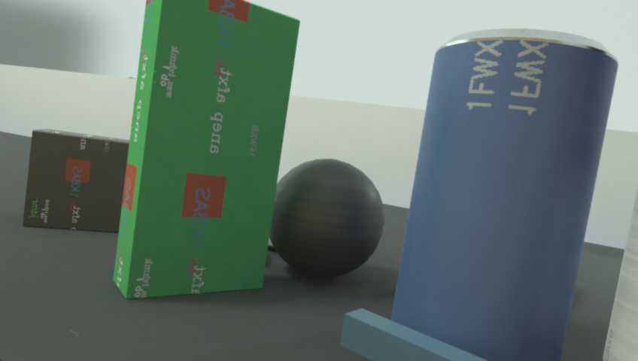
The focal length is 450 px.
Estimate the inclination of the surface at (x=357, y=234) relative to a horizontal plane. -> 90°.
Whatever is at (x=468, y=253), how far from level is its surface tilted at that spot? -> 90°.
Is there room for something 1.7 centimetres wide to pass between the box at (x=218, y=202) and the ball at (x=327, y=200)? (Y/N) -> N.
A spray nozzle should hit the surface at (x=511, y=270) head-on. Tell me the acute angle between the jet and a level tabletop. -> 0°.
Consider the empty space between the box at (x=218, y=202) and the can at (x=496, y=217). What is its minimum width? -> 6.4 centimetres.
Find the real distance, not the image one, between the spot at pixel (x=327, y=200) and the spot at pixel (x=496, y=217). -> 9.1 centimetres.
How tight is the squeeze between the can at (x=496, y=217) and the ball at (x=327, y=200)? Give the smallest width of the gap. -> 3.0 centimetres.
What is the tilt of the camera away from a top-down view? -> 86°.
